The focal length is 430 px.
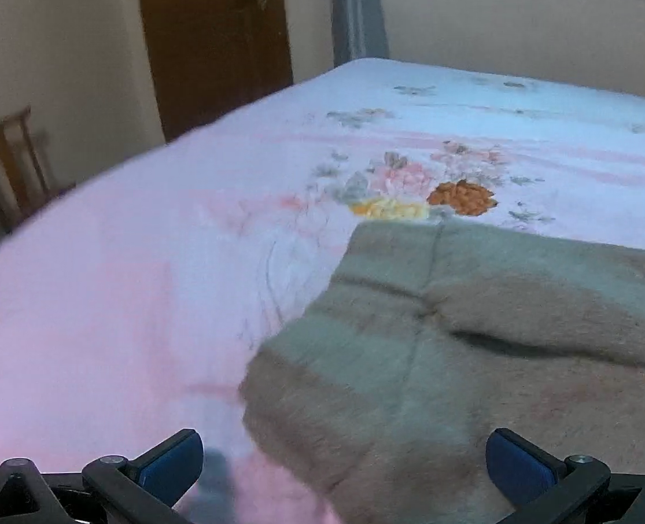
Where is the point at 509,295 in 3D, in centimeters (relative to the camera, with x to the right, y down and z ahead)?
(7.0, 1.1, 15.3)

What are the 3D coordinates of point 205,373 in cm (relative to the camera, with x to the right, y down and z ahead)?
(-5.3, 4.9, 18.6)

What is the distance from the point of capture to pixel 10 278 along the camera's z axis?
291 millimetres

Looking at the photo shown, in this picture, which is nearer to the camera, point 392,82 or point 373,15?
point 392,82

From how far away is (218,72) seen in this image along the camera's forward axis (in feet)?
5.963

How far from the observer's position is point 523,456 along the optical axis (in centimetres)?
9.8

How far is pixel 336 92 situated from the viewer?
71.1cm

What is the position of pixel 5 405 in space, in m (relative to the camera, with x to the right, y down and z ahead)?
(-0.168, 0.067, 0.174)

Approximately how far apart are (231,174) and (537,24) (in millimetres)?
1429

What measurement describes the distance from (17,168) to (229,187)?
1578 mm

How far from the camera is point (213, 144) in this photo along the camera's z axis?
0.498m

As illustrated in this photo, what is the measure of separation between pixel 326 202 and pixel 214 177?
0.427 ft

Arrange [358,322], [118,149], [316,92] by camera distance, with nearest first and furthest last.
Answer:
1. [358,322]
2. [316,92]
3. [118,149]

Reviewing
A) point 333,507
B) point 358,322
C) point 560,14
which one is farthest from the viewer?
point 560,14

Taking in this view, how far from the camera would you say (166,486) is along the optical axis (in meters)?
0.101

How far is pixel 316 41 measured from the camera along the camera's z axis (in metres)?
1.581

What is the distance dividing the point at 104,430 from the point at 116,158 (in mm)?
2116

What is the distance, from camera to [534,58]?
1.313 meters

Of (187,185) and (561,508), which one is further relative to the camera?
(187,185)

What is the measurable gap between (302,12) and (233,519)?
70.53 inches

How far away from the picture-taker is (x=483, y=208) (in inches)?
12.26

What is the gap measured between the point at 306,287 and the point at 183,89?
79.27 inches

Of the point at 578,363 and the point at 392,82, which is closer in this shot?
the point at 578,363
